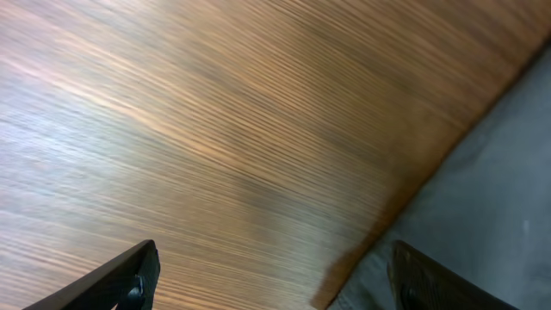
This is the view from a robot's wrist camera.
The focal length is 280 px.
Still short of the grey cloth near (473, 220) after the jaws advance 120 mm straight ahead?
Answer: No
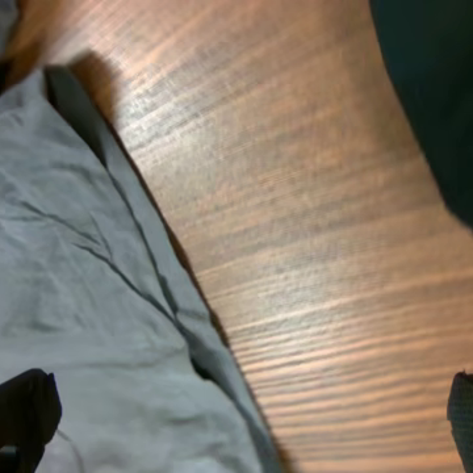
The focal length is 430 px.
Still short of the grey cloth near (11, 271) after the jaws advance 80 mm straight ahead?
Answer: Yes
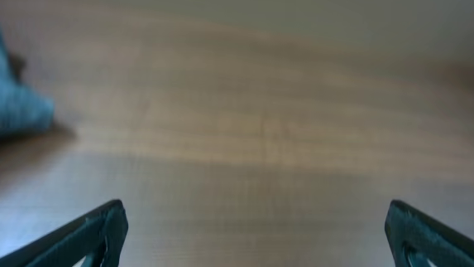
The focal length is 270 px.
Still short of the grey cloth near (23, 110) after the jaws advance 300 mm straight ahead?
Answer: No
